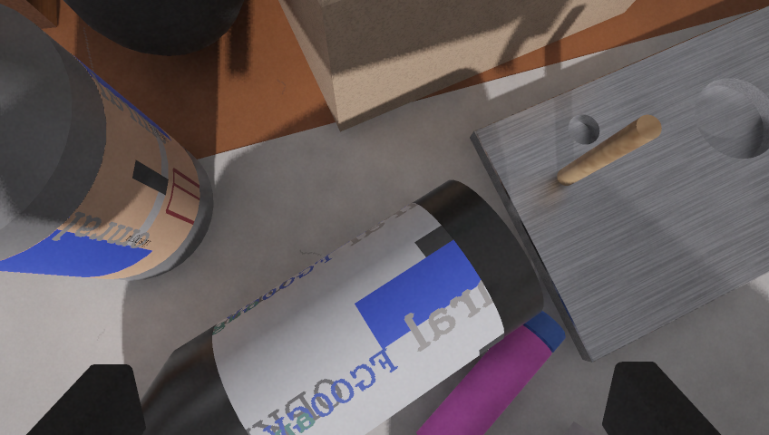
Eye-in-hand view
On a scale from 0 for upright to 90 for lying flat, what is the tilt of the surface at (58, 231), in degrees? 1°.
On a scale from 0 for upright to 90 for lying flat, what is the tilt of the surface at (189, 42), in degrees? 11°.
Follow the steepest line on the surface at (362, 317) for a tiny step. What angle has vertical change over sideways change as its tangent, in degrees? 10°.
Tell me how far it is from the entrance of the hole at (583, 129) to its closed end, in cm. 0.7 centimetres.
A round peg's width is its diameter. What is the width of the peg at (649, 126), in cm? 0.7 centimetres.
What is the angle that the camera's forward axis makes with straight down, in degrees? 11°.
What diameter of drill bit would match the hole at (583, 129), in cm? 1.3 centimetres.
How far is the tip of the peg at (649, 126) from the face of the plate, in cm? 5.2 centimetres.
